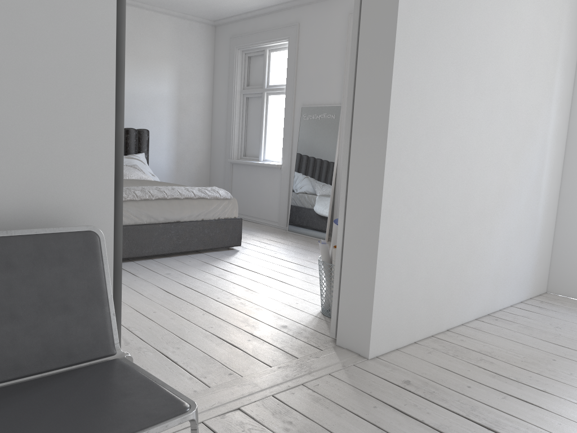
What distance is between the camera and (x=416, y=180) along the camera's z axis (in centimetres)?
260

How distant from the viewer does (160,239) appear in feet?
14.4

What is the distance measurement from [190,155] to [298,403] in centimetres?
576

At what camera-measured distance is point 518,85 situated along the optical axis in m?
3.23

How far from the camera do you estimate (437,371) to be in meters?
2.45

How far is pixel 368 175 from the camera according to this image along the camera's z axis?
249 centimetres

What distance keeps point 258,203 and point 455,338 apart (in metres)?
4.22

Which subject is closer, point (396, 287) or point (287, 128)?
point (396, 287)

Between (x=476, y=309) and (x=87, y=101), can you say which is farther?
(x=476, y=309)

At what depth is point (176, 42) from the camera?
6.97 meters

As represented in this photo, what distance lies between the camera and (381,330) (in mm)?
2582

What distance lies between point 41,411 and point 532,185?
11.4ft

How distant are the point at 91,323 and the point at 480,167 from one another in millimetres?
2478

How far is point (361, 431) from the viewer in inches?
74.4

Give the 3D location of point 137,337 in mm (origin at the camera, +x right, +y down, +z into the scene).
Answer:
(-801, 651, 2654)

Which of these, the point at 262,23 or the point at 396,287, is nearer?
the point at 396,287

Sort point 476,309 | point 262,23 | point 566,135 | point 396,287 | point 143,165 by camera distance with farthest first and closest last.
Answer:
point 262,23 > point 143,165 > point 566,135 > point 476,309 > point 396,287

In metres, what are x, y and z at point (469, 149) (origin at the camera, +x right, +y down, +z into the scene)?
(1.06, -0.38, 2.93)

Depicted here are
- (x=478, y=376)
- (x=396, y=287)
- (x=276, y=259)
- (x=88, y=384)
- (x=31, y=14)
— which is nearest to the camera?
(x=88, y=384)

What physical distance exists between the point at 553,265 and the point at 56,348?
152 inches

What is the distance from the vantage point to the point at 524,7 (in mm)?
3143

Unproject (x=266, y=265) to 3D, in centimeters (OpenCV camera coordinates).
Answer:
(-20, 45, 442)

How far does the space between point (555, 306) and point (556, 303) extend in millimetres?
105
